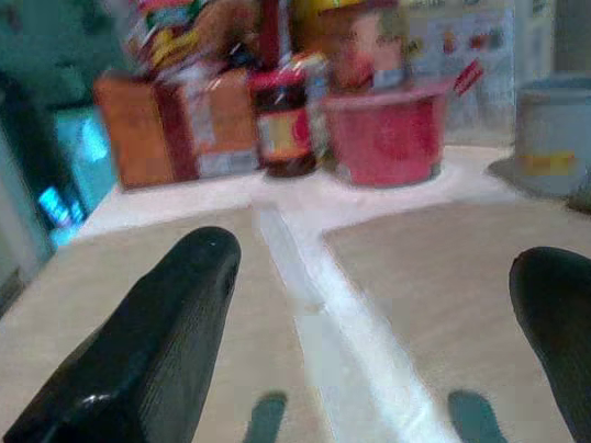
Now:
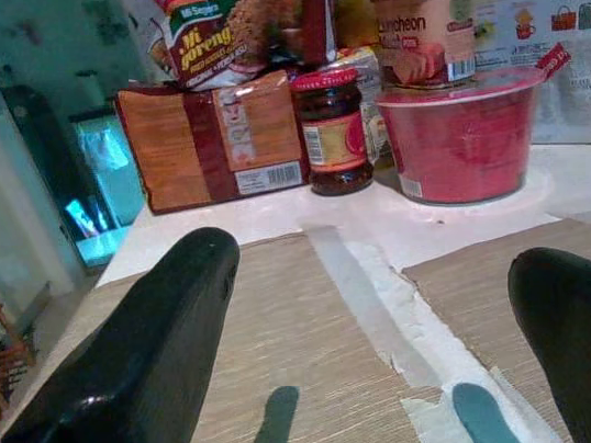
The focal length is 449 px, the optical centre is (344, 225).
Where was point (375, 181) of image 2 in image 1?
[318, 168]
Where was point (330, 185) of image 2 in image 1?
[278, 170]
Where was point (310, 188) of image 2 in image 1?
[261, 171]
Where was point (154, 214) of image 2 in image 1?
[124, 189]
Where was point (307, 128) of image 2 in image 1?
[261, 120]
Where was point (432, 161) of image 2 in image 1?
[359, 151]
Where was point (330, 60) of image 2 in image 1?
[283, 63]
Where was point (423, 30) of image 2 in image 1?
[356, 42]
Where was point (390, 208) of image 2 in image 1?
[326, 191]
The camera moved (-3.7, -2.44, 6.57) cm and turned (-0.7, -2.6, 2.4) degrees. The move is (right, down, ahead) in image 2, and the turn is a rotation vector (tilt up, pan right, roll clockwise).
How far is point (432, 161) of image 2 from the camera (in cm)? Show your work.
In image 1: (359, 151)
Lens distortion: small
Without the rotation = (359, 151) rotated by (0.7, 2.6, -2.4) degrees = (376, 144)
Parallax in x = 376 - 432 = -56 px
Pixels from centre = 376 - 344 = 32 px
Depth = (focal length · move right - pixels from centre · move ahead) / parallax = (449 · (-3.7) - 32 · 6.57) / (-56) = (-1661.3 - 210.24) / (-56) = -1871.54 / (-56) = 33.4 cm
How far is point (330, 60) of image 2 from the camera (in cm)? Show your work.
In image 1: (283, 63)
Lens distortion: small
Without the rotation = (283, 63) rotated by (0.7, 2.6, -2.4) degrees = (297, 60)
Parallax in x = 297 - 330 = -33 px
Pixels from centre = 297 - 344 = -47 px
Depth = (focal length · move right - pixels from centre · move ahead) / parallax = (449 · (-3.7) - (-47) · 6.57) / (-33) = (-1661.3 - (-308.79)) / (-33) = -1352.51 / (-33) = 41.0 cm
